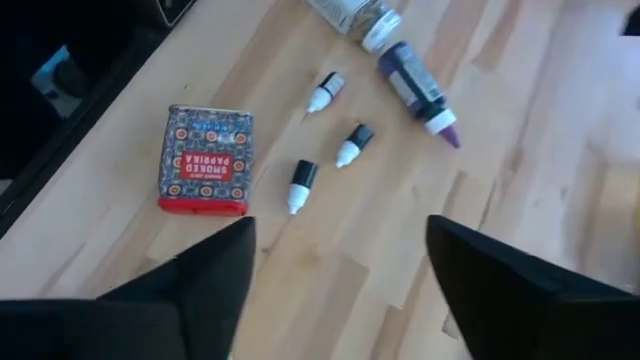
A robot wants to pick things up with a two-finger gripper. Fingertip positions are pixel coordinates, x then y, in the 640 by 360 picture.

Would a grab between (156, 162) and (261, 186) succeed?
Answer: Yes

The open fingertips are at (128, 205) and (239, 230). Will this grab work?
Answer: No

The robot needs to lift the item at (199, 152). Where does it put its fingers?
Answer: [[155, 164], [263, 171]]

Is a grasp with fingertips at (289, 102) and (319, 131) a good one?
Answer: No

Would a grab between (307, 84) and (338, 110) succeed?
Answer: Yes

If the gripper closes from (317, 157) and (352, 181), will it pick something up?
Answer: No

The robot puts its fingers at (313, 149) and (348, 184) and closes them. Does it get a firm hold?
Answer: No

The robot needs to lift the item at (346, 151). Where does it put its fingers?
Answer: [[334, 136], [366, 162]]

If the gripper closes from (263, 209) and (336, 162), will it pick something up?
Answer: No

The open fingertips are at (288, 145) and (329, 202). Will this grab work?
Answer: Yes

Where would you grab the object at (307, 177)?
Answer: [[278, 180], [319, 196]]

